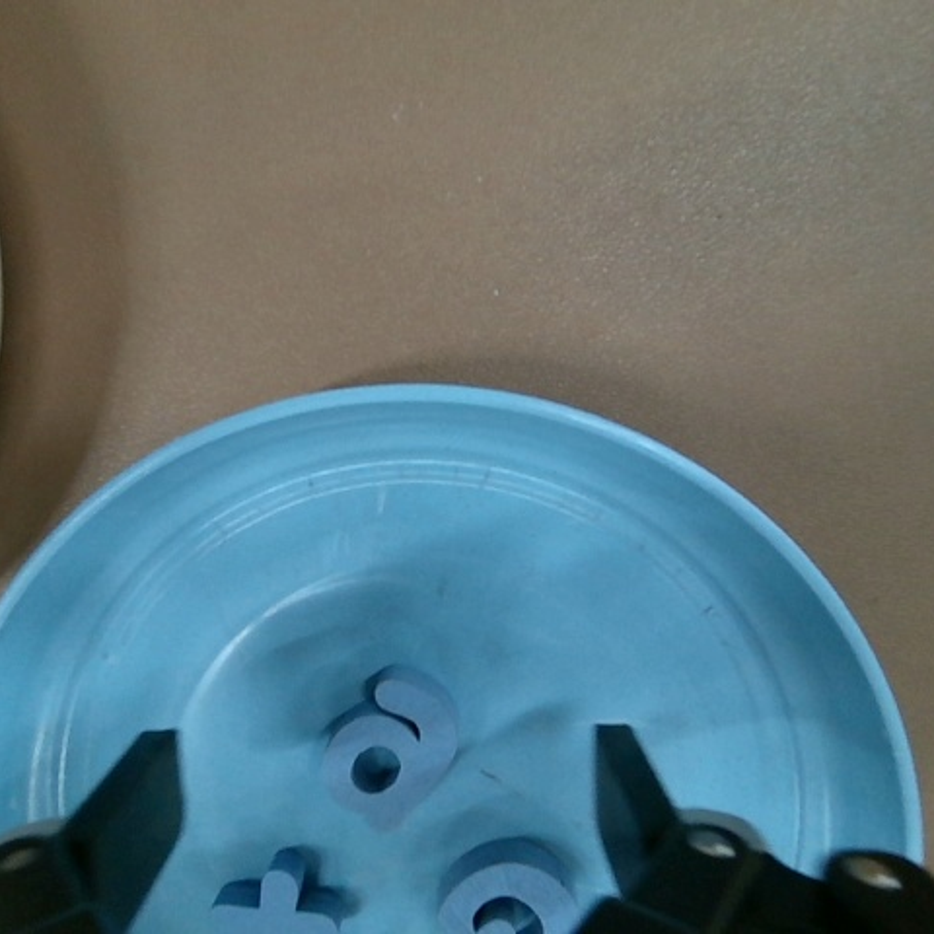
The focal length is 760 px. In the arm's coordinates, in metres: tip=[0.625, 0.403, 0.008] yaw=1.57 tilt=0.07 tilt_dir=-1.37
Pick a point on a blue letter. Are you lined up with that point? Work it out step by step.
Blue letter: pixel (388, 744)
Where the gripper would land: (386, 744)
Error right in the image ≈ 0.001 m
Error up in the image ≈ 0.000 m
Image right, in the arm's axes = (cos(yaw), sin(yaw)) = (cos(1.57), sin(1.57)) = (0.001, 1.000)
Image up, in the arm's axes = (-sin(yaw), cos(yaw)) = (-1.000, 0.001)
Move = error right × image right + error up × image up = 0.001 × (0.001, 1.000) + 0.000 × (-1.000, 0.001) = (0.000, 0.001) m
Target = tip + move = (0.625, 0.403) + (0.000, 0.001) = (0.625, 0.404) m
Length of the move = √(0.000² + 0.001²) = 0.001 m
Lined up (within 0.02 m)? 0.001 < 0.02, so yes
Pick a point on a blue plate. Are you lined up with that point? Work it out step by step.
Blue plate: pixel (744, 586)
Where the gripper would land: (386, 744)
Error right in the image ≈ 0.074 m
Error up in the image ≈ 0.037 m
Image right, in the arm's axes = (cos(yaw), sin(yaw)) = (cos(1.57), sin(1.57)) = (0.001, 1.000)
Image up, in the arm's axes = (-sin(yaw), cos(yaw)) = (-1.000, 0.001)
Move = error right × image right + error up × image up = 0.074 × (0.001, 1.000) + 0.037 × (-1.000, 0.001) = (-0.037, 0.074) m
Target = tip + move = (0.625, 0.403) + (-0.037, 0.074) = (0.588, 0.477) m
Length of the move = √((-0.037)² + 0.074²) = 0.083 m
Lined up (within 0.02 m)? 0.083 ≥ 0.02, so no
